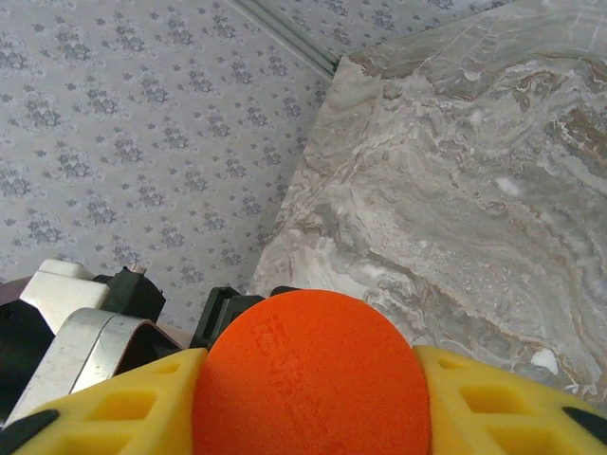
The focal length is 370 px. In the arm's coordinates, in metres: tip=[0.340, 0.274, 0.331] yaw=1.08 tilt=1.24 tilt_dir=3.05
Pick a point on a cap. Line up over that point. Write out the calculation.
Cap: at (308, 374)
Where the gripper would land: (308, 368)
Error right in the picture: about 0.015 m
Error up in the picture: about -0.007 m
Picture right, in the arm's axes = (cos(yaw), sin(yaw)) = (cos(1.08), sin(1.08)) = (0.471, 0.882)
Picture up, in the arm's axes = (-sin(yaw), cos(yaw)) = (-0.882, 0.471)
Move = error right * picture right + error up * picture up = 0.015 * (0.471, 0.882) + (-0.007) * (-0.882, 0.471) = (0.013, 0.010) m
Target = tip + move = (0.340, 0.274) + (0.013, 0.010) = (0.353, 0.284) m
Length of the move = sqrt(0.013^2 + 0.010^2) = 0.016 m
Already lined up (within 0.02 m)? 0.016 < 0.02, so yes
